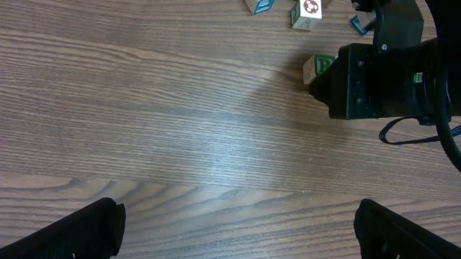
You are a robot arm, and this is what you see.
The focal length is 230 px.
What's the offset between my fingertips and the white cube near [306, 11], per axis of my own frame?
Options: right: 0.099 metres / up: 0.078 metres / forward: 0.273 metres | left: 0.099 metres / up: 0.078 metres / forward: 0.273 metres | right: 0.099 metres / down: 0.078 metres / forward: 0.273 metres | left: 0.099 metres / down: 0.078 metres / forward: 0.273 metres
-> right: 0.099 metres / up: 0.078 metres / forward: 0.273 metres
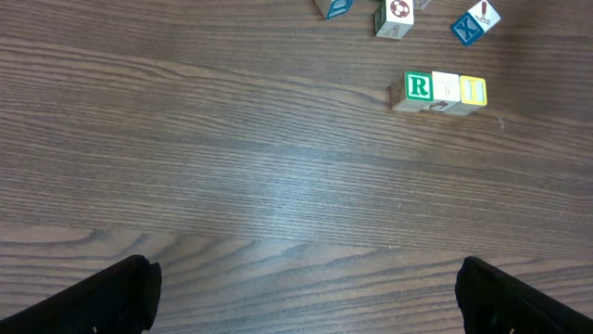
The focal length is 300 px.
What's the offset between my fingertips and the white cube near [394, 14], per axis of my own frame?
Options: right: 0.099 metres / up: 0.078 metres / forward: 0.273 metres | left: 0.099 metres / up: 0.078 metres / forward: 0.273 metres | right: 0.099 metres / down: 0.078 metres / forward: 0.273 metres | left: 0.099 metres / down: 0.078 metres / forward: 0.273 metres
-> right: 0.099 metres / up: 0.078 metres / forward: 0.273 metres
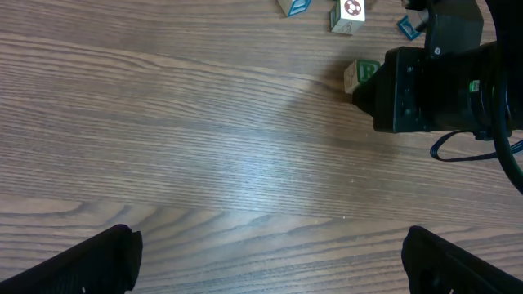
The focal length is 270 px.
What's the offset between my fingertips and the white cube near [347, 12], per axis of my own frame?
Options: left: 0.099 metres / down: 0.078 metres / forward: 0.273 metres | left: 0.099 metres / up: 0.078 metres / forward: 0.273 metres | right: 0.099 metres / up: 0.078 metres / forward: 0.273 metres | right: 0.099 metres / down: 0.078 metres / forward: 0.273 metres
-> right: 0.099 metres / up: 0.078 metres / forward: 0.273 metres
